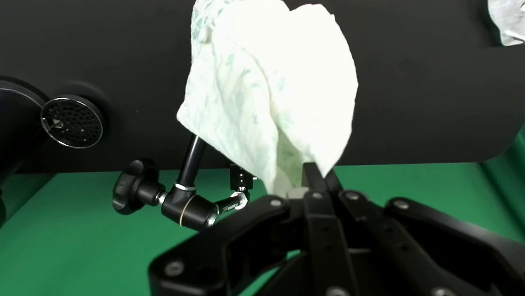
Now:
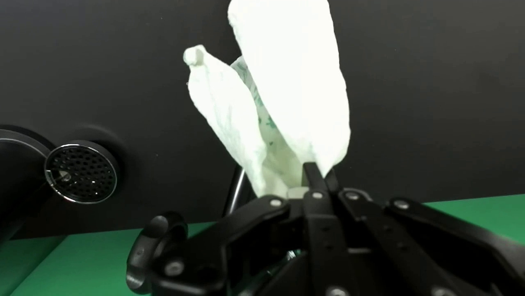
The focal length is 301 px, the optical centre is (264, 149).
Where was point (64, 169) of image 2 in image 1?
[57, 118]
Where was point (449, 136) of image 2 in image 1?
[381, 112]
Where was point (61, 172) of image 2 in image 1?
[55, 120]
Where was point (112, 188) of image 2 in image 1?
[98, 137]
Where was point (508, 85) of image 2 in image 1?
[431, 74]
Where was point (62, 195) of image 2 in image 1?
[56, 139]
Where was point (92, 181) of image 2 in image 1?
[82, 130]
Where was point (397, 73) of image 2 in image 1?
hidden
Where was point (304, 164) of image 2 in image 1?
moved
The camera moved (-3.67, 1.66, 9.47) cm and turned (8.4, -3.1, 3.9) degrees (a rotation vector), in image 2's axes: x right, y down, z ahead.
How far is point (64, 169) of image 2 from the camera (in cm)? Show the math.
Same point in image 1: (57, 118)
Lens distortion: small
Without the rotation = (57, 118) rotated by (-8.4, 3.1, -3.9) degrees = (80, 176)
Parallax in x = 80 − 64 = 16 px
Pixels from centre = 80 − 264 = -184 px
Depth = (focal length × move right − pixels from centre × move ahead) / parallax = (301 × (-3.67) − (-184) × 9.47) / 16 = (-1104.67 − (-1742.48)) / 16 = 637.81 / 16 = 39.9 cm
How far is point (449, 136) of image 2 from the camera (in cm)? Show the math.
Same point in image 1: (381, 112)
Lens distortion: small
Without the rotation = (381, 112) rotated by (-8.4, 3.1, -3.9) degrees = (398, 147)
Parallax in x = 398 − 449 = -51 px
Pixels from centre = 398 − 264 = 134 px
Depth = (focal length × move right − pixels from centre × move ahead) / parallax = (301 × (-3.67) − 134 × 9.47) / (-51) = (-1104.67 − 1268.98) / (-51) = -2373.65 / (-51) = 46.5 cm
